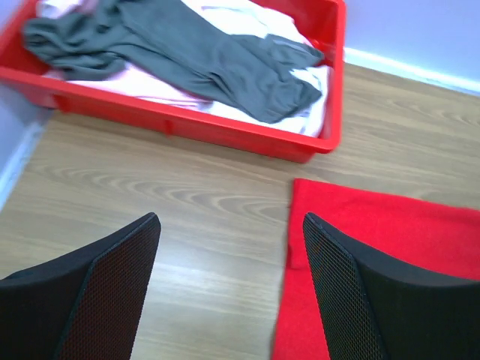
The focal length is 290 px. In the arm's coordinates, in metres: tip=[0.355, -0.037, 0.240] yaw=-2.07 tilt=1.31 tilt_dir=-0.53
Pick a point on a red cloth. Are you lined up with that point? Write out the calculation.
Red cloth: pixel (433, 236)
Where the gripper would land, going straight down: (210, 276)
Error right in the image ≈ 0.310 m
Error up in the image ≈ 0.058 m
Image right, in the arm's axes = (cos(yaw), sin(yaw)) = (cos(-2.07), sin(-2.07)) = (-0.479, -0.878)
Image up, in the arm's axes = (-sin(yaw), cos(yaw)) = (0.878, -0.479)
Move = error right × image right + error up × image up = 0.310 × (-0.479, -0.878) + 0.058 × (0.878, -0.479) = (-0.098, -0.300) m
New position = tip + move = (0.355, -0.037) + (-0.098, -0.300) = (0.257, -0.337) m
Distance to move = √((-0.098)² + (-0.300)²) = 0.316 m
Lined up (within 0.02 m)? 0.316 ≥ 0.02, so no
